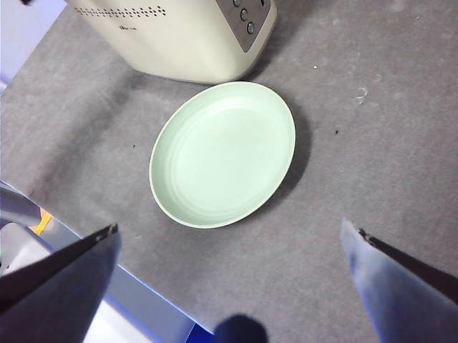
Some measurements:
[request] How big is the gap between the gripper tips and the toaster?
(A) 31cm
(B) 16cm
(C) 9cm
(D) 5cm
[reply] A
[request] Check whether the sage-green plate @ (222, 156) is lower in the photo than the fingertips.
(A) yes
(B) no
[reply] B
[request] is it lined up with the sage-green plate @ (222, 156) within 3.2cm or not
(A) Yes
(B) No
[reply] B
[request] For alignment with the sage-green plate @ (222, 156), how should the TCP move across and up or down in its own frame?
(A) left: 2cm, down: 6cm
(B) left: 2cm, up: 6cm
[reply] A
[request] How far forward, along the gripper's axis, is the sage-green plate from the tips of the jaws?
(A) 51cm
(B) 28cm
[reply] B
